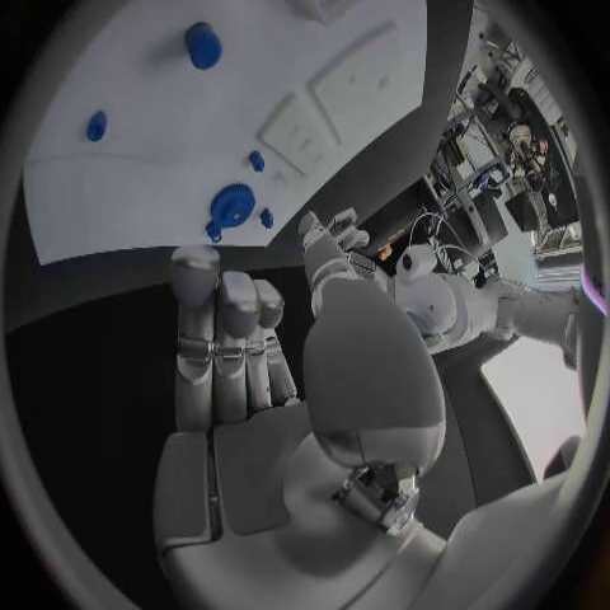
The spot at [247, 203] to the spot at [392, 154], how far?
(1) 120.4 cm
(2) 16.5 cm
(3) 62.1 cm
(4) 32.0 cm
4
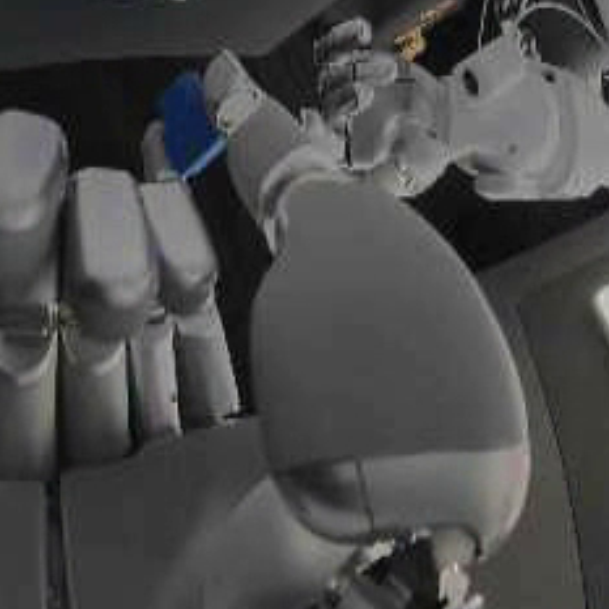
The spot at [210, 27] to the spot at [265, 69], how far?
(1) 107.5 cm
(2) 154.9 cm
1
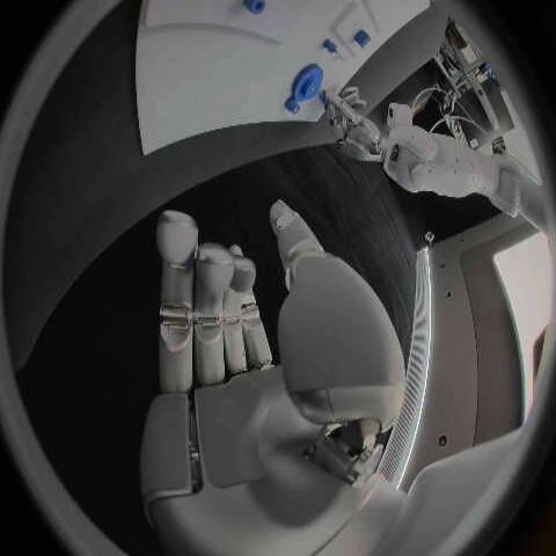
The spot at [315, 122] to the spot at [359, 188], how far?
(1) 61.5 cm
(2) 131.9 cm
2
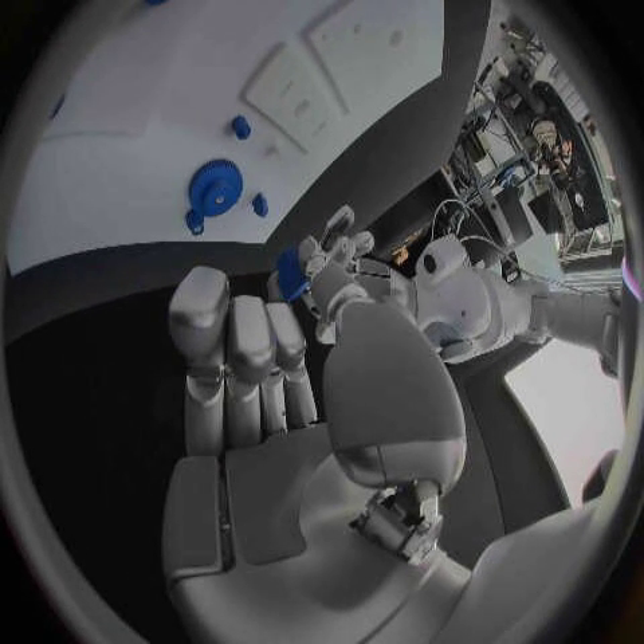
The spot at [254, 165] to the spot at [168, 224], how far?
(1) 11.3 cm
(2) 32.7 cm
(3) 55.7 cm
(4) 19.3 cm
1
